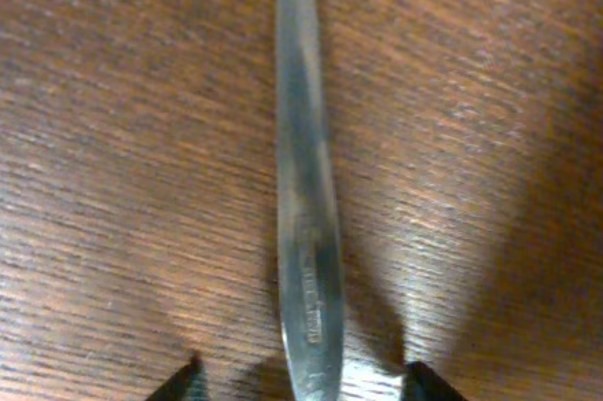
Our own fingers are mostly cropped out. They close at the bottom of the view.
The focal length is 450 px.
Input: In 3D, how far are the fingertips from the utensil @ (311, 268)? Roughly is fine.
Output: Around 3 centimetres
